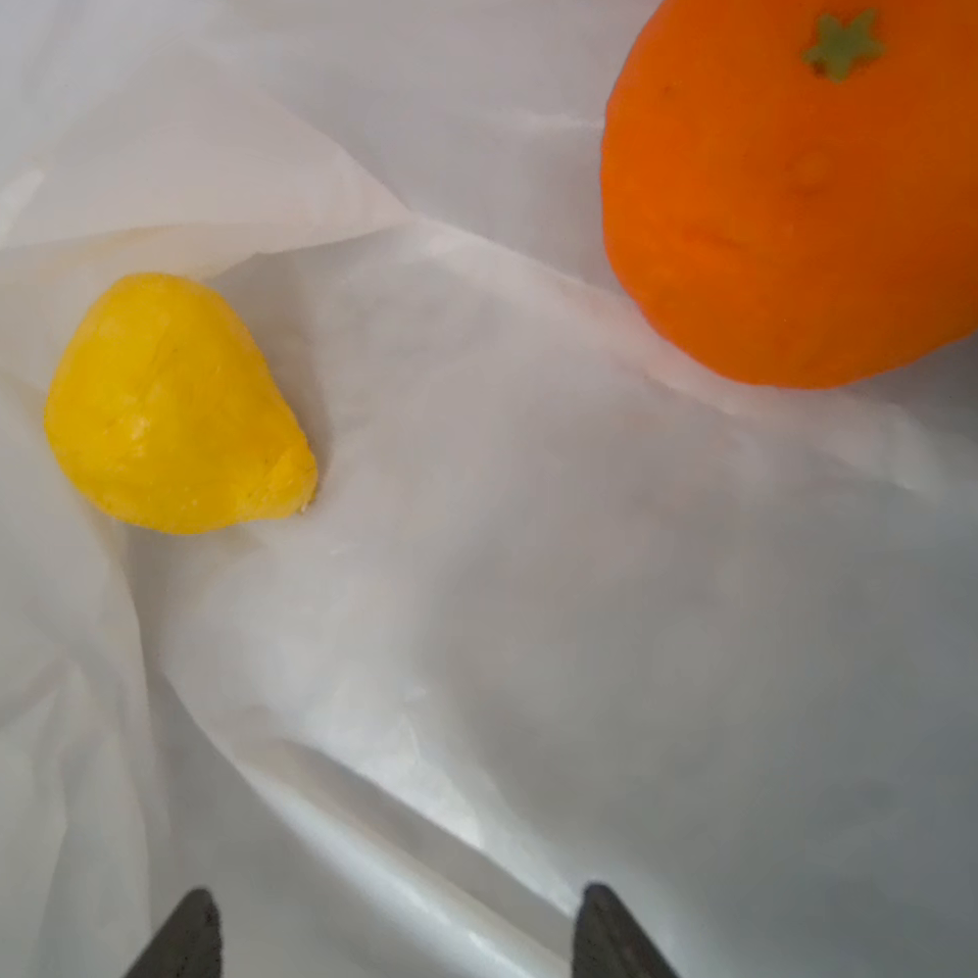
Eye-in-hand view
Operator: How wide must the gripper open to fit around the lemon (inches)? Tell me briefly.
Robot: Close to 1.9 inches.
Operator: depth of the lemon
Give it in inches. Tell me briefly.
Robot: Estimated at 5.5 inches.
